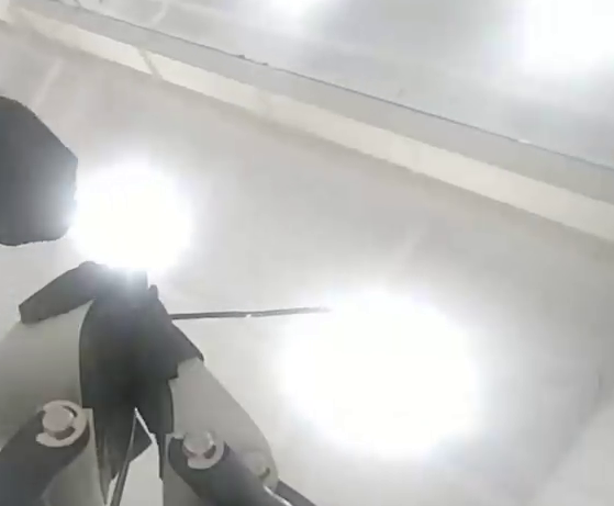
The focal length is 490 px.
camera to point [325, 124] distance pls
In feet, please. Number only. 15.5
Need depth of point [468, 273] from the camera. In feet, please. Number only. 15.5
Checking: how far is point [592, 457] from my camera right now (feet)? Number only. 14.5
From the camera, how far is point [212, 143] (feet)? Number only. 15.9
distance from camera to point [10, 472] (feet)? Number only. 0.2
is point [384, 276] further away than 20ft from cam Nope.
